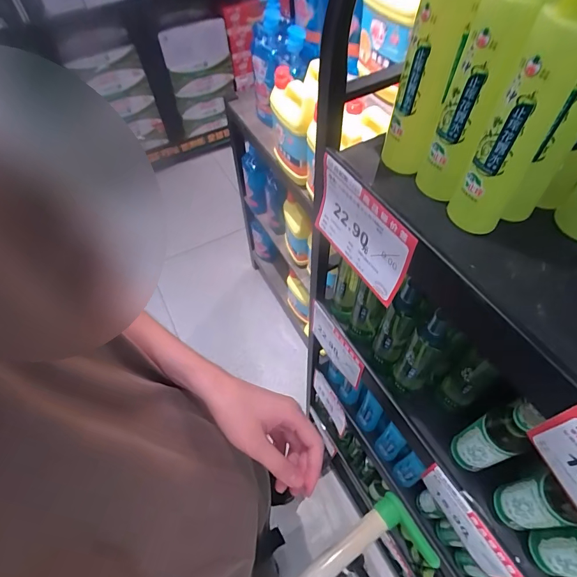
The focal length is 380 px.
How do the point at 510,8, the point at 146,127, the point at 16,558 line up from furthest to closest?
the point at 146,127 → the point at 510,8 → the point at 16,558

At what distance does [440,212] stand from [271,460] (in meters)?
0.289

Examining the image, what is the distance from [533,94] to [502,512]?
0.443m

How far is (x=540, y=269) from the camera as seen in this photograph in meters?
0.330

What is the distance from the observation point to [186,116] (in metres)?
1.977

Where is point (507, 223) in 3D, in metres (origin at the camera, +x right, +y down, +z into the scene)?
(0.206, -0.061, 0.359)

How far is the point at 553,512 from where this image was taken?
0.372 m

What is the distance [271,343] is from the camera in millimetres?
1646

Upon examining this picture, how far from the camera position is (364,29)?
0.689 metres

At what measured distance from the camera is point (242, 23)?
1.647m

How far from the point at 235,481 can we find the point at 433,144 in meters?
0.382

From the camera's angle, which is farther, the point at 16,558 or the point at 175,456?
the point at 175,456

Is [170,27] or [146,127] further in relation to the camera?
[146,127]

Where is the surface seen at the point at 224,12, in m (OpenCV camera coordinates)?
(-0.281, -1.223, 1.683)

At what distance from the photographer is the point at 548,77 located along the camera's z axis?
0.247 m

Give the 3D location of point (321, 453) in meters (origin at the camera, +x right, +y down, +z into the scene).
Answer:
(0.032, 0.162, 0.374)

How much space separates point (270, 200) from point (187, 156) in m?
1.181

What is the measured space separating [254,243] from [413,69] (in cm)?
122.8

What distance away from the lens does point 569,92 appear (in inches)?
10.43

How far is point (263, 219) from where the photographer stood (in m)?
1.319

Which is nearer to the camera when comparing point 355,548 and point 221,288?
point 355,548

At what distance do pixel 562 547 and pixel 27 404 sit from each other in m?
0.497

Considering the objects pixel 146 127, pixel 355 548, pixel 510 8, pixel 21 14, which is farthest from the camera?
pixel 146 127
